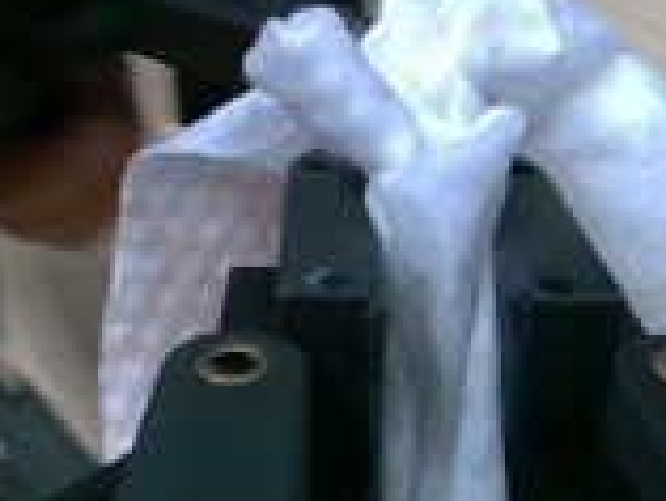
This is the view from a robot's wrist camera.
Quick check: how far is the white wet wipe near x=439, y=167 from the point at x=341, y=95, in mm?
roughly 11 millimetres
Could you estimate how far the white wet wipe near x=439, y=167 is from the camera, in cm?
roughly 8.6 centimetres
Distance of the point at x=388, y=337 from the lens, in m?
roughly 0.088 metres
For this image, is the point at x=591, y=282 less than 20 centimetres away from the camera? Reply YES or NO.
YES
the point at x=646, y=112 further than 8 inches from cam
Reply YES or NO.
NO
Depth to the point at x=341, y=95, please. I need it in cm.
roughly 8.7 centimetres
